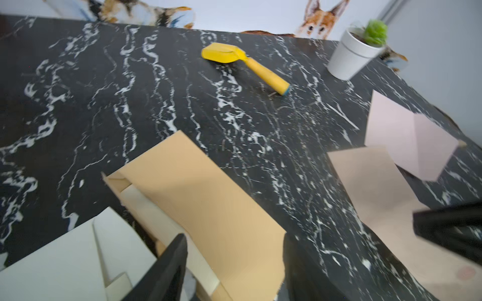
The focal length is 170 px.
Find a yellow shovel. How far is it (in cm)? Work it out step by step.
Position in the image: (220, 52)
Edge pixels: (207, 46), (289, 85)
Size in pixels = sqrt((289 - 207)^2 + (85 - 46)^2) = 91 px
True size ≈ 18.9 cm
Depth = focal length * true size / size in pixels = 170 * 18.9 / 91 = 35.3 cm
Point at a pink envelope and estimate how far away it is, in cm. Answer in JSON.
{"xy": [419, 144], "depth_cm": 35.9}
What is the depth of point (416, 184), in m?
0.303
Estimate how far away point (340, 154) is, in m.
0.300
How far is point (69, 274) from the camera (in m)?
0.143
